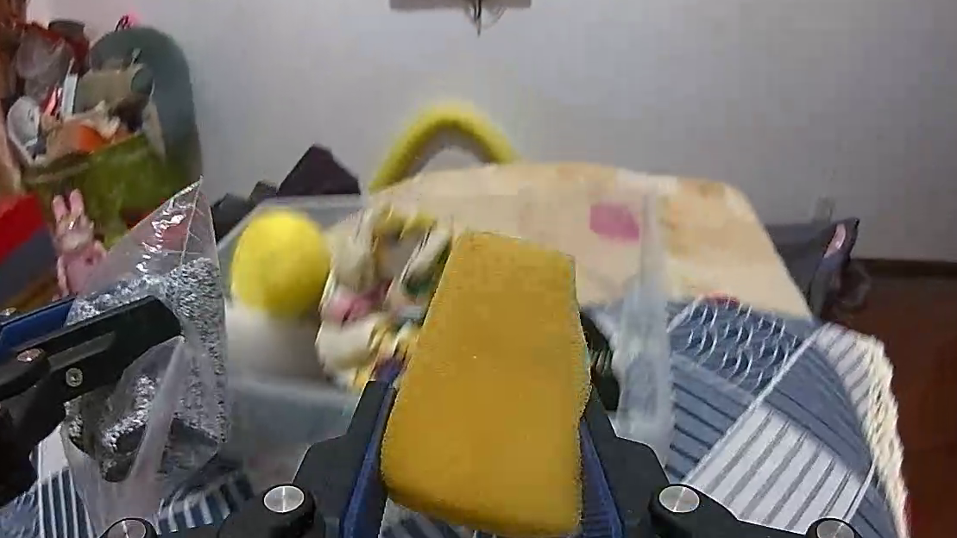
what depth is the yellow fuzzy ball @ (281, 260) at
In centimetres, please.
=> That's 22.5 centimetres.
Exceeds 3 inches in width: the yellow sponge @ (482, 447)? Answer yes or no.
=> no
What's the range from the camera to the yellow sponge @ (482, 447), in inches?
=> Approximately 3.6 inches.
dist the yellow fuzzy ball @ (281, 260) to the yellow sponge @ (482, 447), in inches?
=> The distance is about 6.4 inches.
